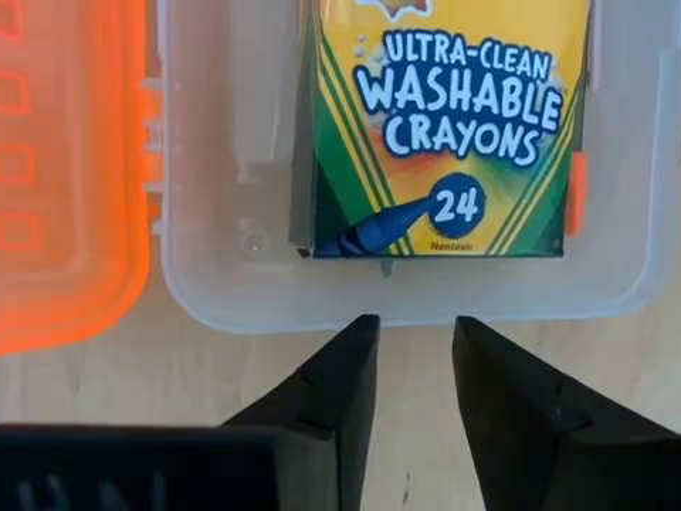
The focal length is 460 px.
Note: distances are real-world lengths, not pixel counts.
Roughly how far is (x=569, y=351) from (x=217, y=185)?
0.131m

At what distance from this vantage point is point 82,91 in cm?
12.7

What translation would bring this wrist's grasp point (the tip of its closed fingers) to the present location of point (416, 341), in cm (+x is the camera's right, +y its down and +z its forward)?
(0.7, 0.8, 4.2)

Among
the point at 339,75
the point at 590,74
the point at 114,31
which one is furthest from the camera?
the point at 590,74

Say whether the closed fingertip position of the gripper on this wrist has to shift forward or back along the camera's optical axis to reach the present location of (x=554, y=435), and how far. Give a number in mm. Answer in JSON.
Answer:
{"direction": "back", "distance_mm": 53}

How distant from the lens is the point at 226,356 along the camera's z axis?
144mm

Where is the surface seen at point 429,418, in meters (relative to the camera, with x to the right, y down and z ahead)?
(0.030, 0.055, 0.154)

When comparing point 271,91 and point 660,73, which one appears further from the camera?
point 660,73

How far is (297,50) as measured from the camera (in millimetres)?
130

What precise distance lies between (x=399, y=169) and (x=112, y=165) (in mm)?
80

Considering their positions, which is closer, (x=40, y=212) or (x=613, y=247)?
(x=40, y=212)

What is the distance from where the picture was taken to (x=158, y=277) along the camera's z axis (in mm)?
138

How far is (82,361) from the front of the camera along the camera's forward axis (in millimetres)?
139

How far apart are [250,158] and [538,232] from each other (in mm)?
82

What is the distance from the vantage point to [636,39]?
15.0cm

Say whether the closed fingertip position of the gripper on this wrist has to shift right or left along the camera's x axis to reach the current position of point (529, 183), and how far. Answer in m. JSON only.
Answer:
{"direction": "right", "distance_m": 0.030}

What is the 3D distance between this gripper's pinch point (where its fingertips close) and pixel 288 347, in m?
0.051

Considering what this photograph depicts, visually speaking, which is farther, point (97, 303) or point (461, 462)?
point (461, 462)

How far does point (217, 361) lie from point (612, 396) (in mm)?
141

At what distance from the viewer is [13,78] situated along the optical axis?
0.407 ft

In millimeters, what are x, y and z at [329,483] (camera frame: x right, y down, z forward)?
(-1, 28, 56)

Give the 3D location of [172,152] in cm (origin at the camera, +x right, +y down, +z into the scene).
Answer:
(-4.5, -2.8, 12.8)

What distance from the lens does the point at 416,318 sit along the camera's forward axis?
0.147 meters

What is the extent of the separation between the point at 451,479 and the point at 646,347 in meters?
0.087

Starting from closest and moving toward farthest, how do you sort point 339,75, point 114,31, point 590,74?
point 339,75 → point 114,31 → point 590,74

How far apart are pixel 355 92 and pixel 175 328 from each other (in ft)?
0.287

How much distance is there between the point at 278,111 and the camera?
5.23 inches
